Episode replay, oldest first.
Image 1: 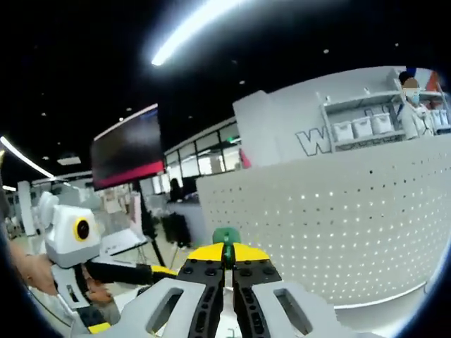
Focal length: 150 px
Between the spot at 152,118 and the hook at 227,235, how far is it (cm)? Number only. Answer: 68.1
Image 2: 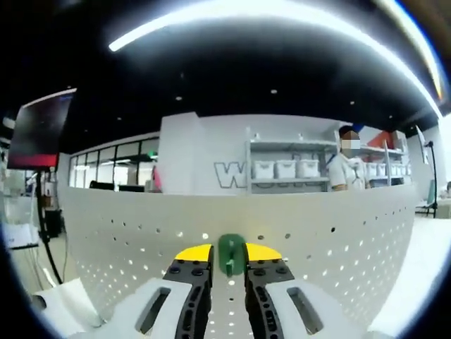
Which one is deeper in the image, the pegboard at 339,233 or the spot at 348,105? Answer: spot at 348,105
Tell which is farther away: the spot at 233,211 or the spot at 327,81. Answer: spot at 327,81
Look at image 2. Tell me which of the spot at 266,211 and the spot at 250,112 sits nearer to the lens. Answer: spot at 266,211
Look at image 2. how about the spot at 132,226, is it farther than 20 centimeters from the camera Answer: No
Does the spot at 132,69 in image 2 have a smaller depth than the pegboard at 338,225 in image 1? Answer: No
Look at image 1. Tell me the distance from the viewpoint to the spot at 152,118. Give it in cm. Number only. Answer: 60.9
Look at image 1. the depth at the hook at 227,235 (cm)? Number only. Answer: 12.5
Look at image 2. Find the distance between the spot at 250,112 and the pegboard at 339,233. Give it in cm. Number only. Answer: 303.8
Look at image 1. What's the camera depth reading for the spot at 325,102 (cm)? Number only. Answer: 168.1
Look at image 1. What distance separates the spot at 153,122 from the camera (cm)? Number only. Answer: 60.8
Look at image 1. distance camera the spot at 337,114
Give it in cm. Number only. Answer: 187.3
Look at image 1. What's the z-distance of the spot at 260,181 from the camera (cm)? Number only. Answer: 28.3
